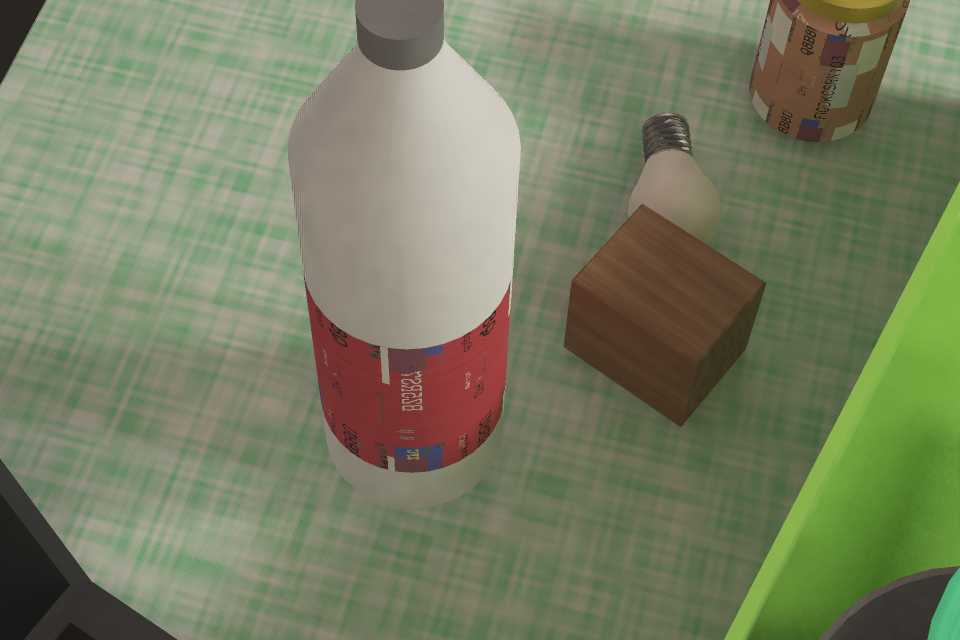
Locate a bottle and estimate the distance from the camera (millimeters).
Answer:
(407,256), 609 millimeters

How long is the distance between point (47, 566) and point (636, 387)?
295mm

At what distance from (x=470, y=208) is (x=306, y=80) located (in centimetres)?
35.8

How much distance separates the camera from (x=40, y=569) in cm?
73.5

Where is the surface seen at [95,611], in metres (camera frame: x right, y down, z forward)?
(-0.176, 0.134, 0.758)

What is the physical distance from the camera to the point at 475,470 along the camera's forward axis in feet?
2.60

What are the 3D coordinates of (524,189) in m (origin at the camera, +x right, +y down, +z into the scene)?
(0.024, -0.071, 0.899)

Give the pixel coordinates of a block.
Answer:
[661,313]

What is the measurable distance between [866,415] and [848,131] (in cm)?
17.4

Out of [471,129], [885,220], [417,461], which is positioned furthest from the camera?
[885,220]

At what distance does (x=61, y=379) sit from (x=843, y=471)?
0.39 m

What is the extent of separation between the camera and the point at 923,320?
0.86 m

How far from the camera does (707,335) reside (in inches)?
30.59

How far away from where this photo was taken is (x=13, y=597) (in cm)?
72.6

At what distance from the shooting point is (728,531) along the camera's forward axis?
798 millimetres

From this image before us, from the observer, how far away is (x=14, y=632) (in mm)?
735

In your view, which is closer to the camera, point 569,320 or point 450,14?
point 569,320

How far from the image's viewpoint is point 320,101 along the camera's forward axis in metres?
0.60

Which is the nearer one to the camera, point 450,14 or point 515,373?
point 515,373
